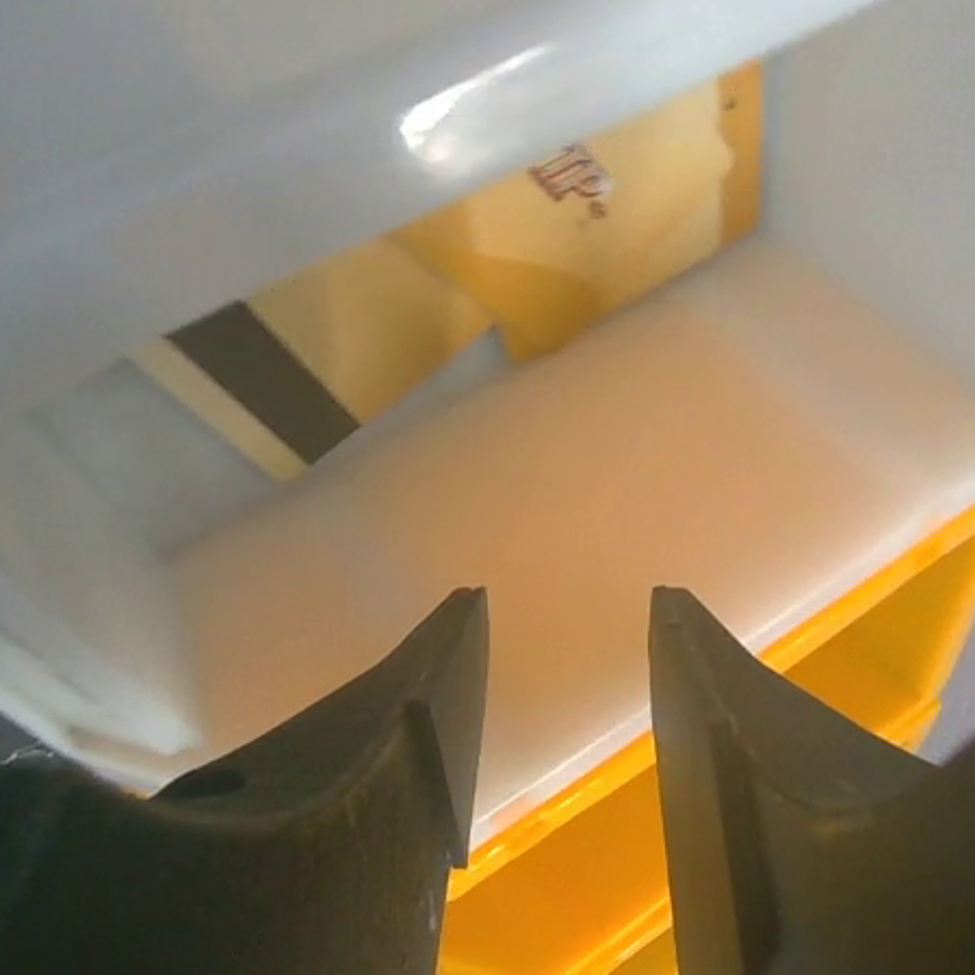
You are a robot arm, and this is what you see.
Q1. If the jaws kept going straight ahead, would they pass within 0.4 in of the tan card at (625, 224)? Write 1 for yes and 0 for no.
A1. 0

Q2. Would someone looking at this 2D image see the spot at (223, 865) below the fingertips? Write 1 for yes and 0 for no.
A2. 1.

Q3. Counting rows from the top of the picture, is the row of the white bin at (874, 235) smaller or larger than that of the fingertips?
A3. Smaller.

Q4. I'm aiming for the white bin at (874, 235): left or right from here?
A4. Right.

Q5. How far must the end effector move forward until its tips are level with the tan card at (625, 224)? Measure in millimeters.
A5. 72 mm.

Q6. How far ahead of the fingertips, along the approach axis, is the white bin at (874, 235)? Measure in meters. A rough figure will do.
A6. 0.07 m.

